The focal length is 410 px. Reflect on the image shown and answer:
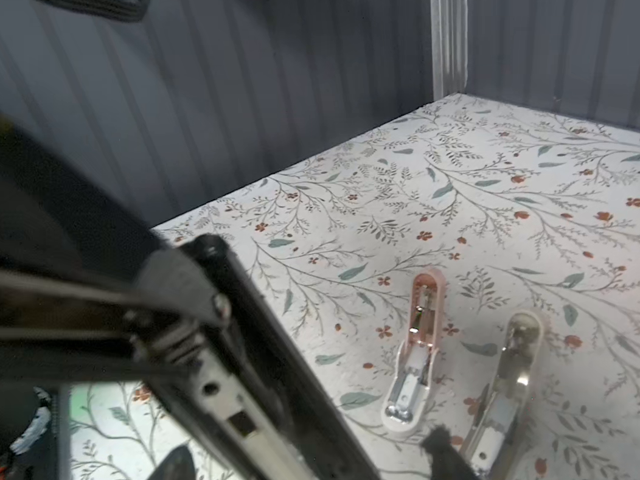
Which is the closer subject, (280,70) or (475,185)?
(475,185)

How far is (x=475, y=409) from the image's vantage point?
11.34 inches

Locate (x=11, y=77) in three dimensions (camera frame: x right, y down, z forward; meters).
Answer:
(-0.378, -0.186, 0.491)

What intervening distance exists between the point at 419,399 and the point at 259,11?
54.9 centimetres

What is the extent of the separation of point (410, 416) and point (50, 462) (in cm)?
27.3

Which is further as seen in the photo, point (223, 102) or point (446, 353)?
point (223, 102)

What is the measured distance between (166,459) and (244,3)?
0.623 m

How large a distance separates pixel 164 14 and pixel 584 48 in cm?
59.4

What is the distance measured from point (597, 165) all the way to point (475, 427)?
38.0 cm

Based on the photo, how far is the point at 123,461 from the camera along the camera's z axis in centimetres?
30.6

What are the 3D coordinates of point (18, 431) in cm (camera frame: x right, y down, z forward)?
(-24.0, 14.3, 32.2)

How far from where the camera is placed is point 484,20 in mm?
718

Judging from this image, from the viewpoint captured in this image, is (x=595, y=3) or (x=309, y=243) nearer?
(x=309, y=243)

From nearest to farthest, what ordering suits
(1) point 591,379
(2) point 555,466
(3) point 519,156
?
(2) point 555,466, (1) point 591,379, (3) point 519,156

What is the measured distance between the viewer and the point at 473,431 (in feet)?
0.870

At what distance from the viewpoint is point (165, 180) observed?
0.627m

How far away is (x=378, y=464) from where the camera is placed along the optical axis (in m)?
0.272

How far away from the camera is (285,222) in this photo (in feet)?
1.736

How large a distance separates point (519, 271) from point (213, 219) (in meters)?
0.389

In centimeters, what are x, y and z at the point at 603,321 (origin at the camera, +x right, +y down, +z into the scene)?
(22.0, 5.9, 32.4)

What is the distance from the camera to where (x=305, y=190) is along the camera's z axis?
59.1 cm

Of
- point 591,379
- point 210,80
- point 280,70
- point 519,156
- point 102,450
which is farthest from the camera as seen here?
point 280,70

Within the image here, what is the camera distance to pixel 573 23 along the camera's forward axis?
59.3cm
